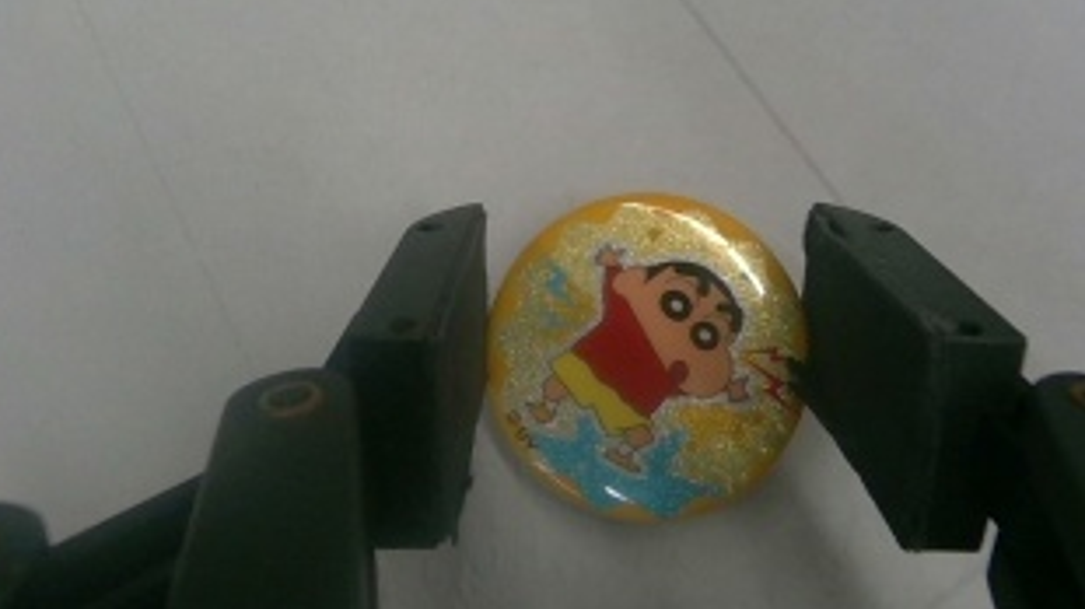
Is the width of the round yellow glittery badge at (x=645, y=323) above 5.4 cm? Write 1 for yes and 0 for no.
0
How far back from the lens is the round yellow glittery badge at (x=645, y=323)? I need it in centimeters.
8.4
